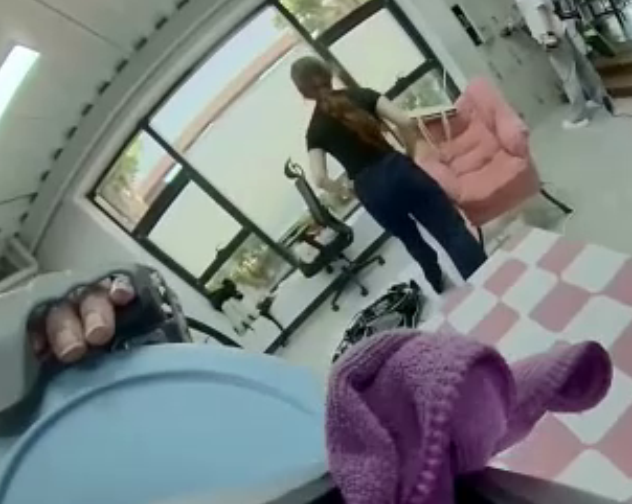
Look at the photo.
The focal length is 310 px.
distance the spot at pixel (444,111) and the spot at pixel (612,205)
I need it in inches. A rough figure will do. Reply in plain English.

The distance of the spot at pixel (444,111) from the spot at pixel (612,205) is about 47 in.

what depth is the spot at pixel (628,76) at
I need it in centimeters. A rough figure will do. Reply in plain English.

In this image, the depth of the spot at pixel (628,76) is roughly 177 cm.

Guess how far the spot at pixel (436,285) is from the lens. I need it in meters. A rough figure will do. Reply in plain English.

Measured from the camera, the spot at pixel (436,285) is 1.91 m away.

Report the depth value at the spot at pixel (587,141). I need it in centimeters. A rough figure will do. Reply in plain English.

The spot at pixel (587,141) is at a depth of 185 cm.

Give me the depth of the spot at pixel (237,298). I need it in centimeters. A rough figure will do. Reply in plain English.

In camera coordinates, the spot at pixel (237,298) has a depth of 351 cm.

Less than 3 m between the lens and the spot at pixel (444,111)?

Yes

